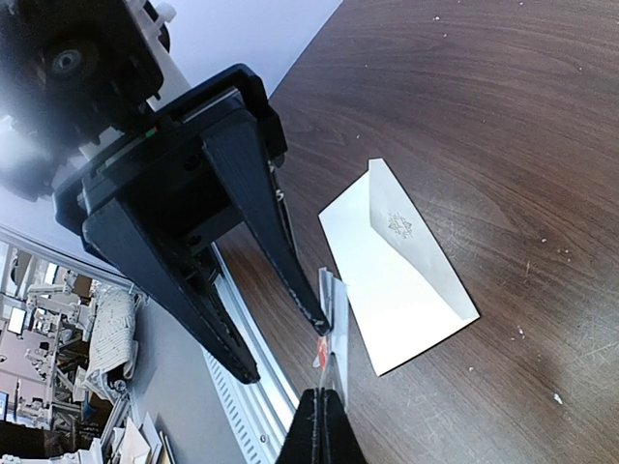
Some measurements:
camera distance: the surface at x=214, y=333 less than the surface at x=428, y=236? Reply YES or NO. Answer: YES.
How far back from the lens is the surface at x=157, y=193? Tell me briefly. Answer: Around 112 mm.
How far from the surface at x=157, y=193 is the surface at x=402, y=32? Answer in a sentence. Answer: I'd say 502 mm.
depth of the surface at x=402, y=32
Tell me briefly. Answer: Estimated at 453 mm.
